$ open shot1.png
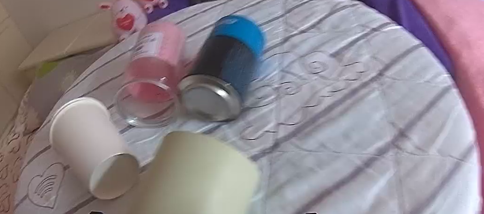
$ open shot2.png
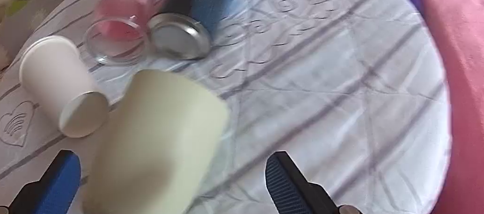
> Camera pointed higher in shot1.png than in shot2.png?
yes
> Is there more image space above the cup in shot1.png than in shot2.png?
yes
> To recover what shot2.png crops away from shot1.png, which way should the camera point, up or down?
up
